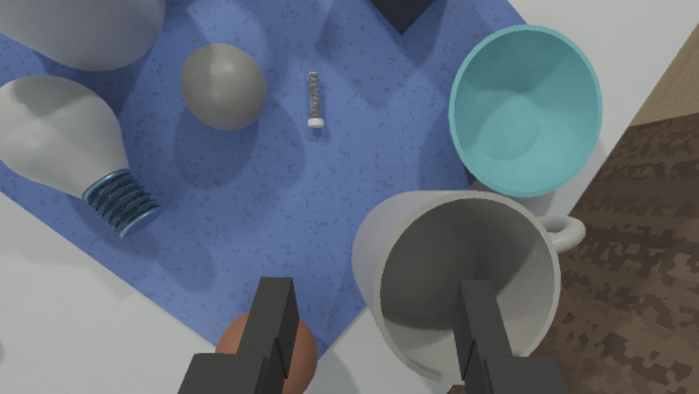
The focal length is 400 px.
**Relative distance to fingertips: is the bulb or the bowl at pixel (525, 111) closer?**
The bulb

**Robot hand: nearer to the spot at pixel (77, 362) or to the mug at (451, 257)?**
The mug at (451, 257)

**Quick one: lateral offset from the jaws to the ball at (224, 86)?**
Left: 2.9 inches

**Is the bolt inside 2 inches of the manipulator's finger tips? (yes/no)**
No

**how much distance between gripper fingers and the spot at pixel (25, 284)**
8.5 inches

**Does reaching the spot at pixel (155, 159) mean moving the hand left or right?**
Left

